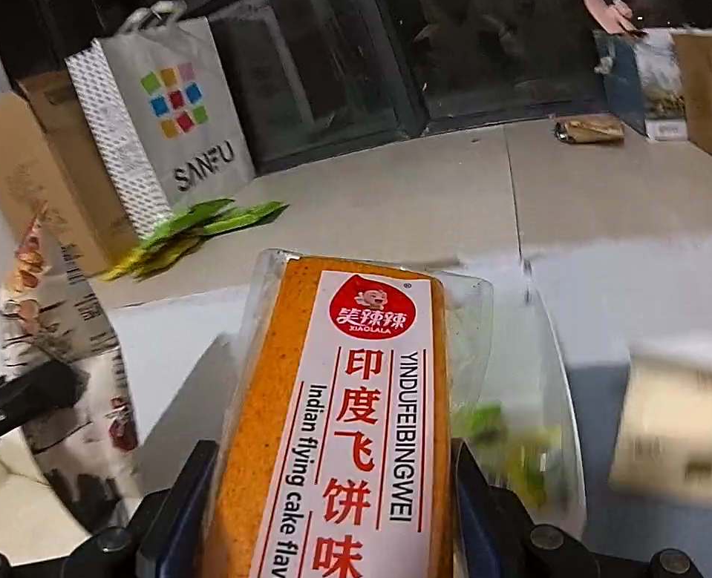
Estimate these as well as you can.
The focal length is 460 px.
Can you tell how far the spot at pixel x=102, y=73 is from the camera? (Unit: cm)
64.0 cm
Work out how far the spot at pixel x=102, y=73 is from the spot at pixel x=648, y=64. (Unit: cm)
84.6 cm
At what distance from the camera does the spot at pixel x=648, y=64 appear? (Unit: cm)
47.4 cm
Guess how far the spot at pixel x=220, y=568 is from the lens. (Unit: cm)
8.0 cm
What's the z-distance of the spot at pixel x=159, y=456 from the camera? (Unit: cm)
30.5 cm
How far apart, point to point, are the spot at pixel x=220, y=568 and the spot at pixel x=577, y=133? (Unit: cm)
65.2 cm
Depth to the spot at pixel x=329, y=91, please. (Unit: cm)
90.4 cm
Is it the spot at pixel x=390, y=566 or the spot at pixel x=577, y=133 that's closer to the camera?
the spot at pixel x=390, y=566
